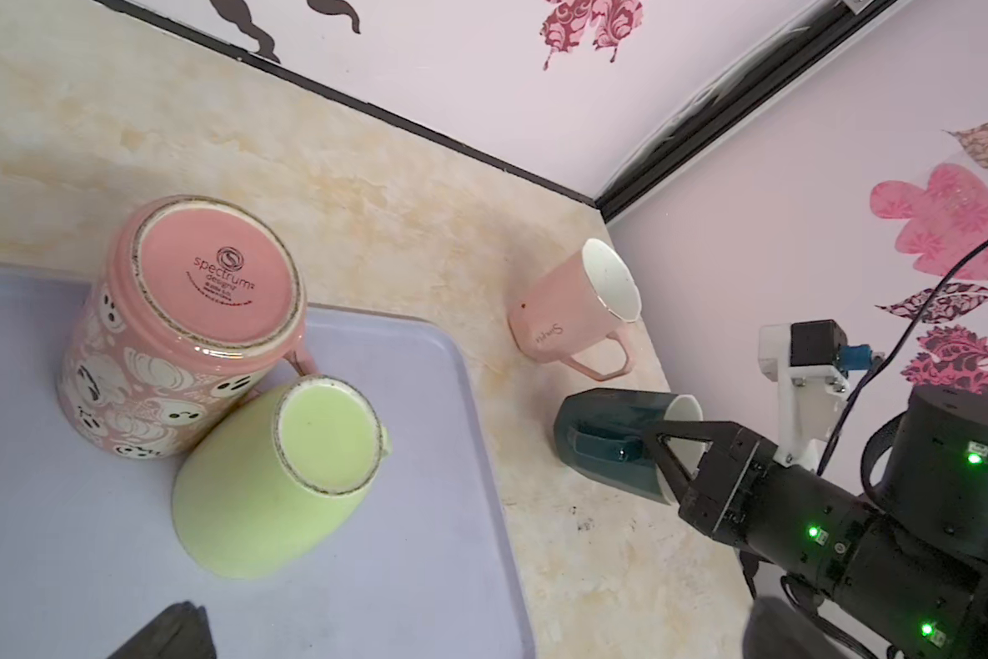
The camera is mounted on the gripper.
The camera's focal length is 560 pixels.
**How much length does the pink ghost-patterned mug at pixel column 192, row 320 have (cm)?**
12.9

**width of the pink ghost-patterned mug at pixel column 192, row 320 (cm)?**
8.7

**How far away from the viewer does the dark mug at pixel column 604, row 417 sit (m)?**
0.481

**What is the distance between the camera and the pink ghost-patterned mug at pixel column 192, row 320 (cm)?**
23.0

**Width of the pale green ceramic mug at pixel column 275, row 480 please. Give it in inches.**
2.8

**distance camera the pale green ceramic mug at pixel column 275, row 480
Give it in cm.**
24.5

